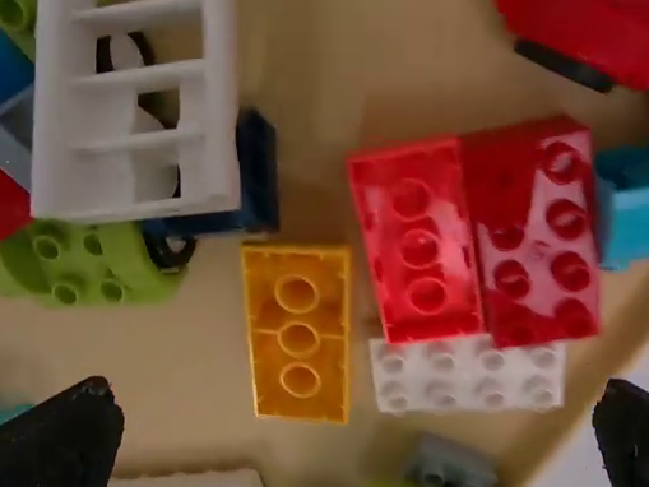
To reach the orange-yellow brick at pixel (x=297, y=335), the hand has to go left.
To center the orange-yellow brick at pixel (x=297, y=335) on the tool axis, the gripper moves 18 millimeters to the left and 30 millimeters down.
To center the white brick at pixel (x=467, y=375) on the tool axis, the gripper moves 39 millimeters to the right and 50 millimeters down.
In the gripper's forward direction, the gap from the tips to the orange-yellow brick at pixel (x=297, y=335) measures 59 millimeters.
